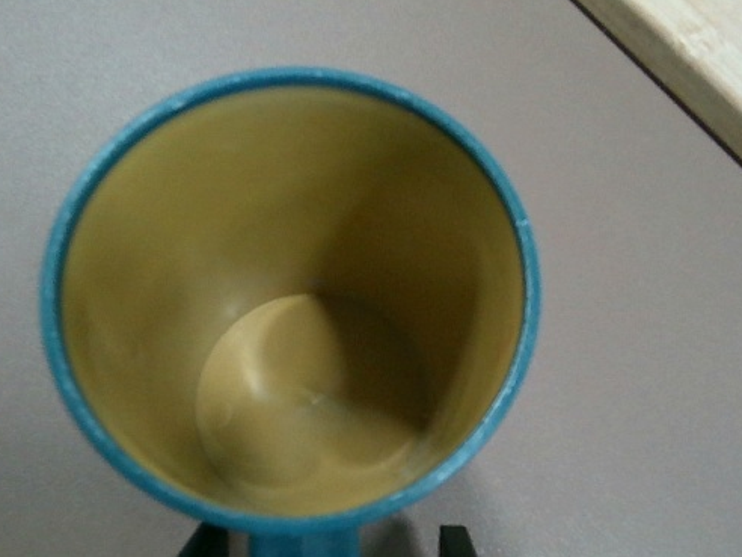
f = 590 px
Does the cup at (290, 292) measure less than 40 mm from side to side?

nope

